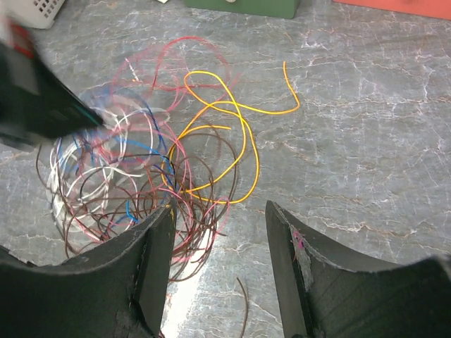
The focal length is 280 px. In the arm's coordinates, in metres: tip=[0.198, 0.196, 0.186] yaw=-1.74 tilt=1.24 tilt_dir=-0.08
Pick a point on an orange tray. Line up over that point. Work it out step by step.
Orange tray: at (439, 12)
Going straight down, the gripper lands at: (262, 241)
Error right in the image: about 0.232 m
Error up in the image: about 0.261 m
Image right, in the arm's axes = (cos(yaw), sin(yaw)) = (cos(-1.74), sin(-1.74)) = (-0.168, -0.986)
Image up, in the arm's axes = (-sin(yaw), cos(yaw)) = (0.986, -0.168)
Move = error right * image right + error up * image up = 0.232 * (-0.168, -0.986) + 0.261 * (0.986, -0.168) = (0.218, -0.273) m
New position = tip + move = (0.198, 0.196) + (0.218, -0.273) = (0.416, -0.077) m
Distance to move = sqrt(0.218^2 + (-0.273)^2) = 0.349 m
Already lined up (within 0.02 m)? 0.349 >= 0.02, so no
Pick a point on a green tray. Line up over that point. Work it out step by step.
Green tray: at (261, 10)
Going straight down, the gripper lands at: (262, 241)
Error right in the image: about 0.020 m
Error up in the image: about 0.324 m
Image right, in the arm's axes = (cos(yaw), sin(yaw)) = (cos(-1.74), sin(-1.74)) = (-0.168, -0.986)
Image up, in the arm's axes = (-sin(yaw), cos(yaw)) = (0.986, -0.168)
Move = error right * image right + error up * image up = 0.020 * (-0.168, -0.986) + 0.324 * (0.986, -0.168) = (0.316, -0.074) m
New position = tip + move = (0.198, 0.196) + (0.316, -0.074) = (0.514, 0.122) m
Distance to move = sqrt(0.316^2 + (-0.074)^2) = 0.325 m
Already lined up (within 0.02 m)? 0.325 >= 0.02, so no
